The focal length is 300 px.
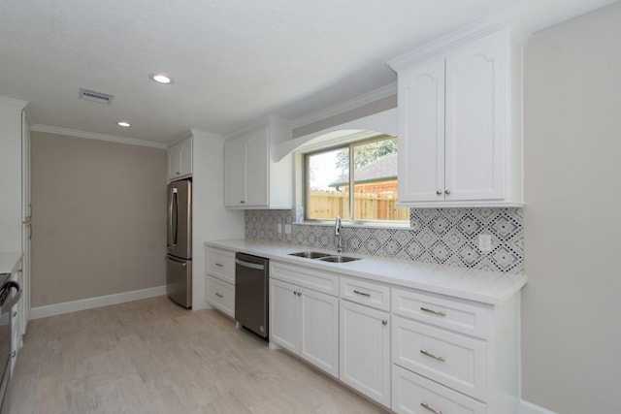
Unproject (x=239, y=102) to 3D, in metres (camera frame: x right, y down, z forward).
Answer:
(-0.69, -1.02, 2.88)

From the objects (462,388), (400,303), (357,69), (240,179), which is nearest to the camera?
(462,388)

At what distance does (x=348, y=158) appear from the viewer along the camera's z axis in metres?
3.14

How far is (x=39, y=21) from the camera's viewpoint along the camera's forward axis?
164 centimetres

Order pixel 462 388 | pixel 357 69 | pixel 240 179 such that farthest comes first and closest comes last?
pixel 240 179 > pixel 357 69 > pixel 462 388

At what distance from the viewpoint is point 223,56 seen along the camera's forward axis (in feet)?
6.63

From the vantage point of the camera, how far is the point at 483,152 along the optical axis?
167 cm

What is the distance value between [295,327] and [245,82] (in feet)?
6.83

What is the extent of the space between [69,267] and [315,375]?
3.54m

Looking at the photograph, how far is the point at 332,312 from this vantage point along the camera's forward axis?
7.14ft

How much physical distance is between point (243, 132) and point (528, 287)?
3342mm

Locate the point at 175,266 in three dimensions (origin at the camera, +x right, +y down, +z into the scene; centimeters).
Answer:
(-188, 82, 410)

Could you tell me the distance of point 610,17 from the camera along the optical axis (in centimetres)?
155

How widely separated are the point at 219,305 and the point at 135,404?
1.60 metres

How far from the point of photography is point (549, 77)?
1.73 m

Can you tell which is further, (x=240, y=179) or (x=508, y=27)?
(x=240, y=179)

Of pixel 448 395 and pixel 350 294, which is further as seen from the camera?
pixel 350 294

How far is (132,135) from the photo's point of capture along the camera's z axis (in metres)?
4.07

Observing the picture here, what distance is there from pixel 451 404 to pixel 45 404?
2.59m

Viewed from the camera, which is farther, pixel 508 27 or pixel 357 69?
pixel 357 69

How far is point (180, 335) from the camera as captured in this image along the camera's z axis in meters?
3.08

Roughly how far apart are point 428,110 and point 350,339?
63.8 inches

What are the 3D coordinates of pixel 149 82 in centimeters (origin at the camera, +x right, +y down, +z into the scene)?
(-131, -102, 242)
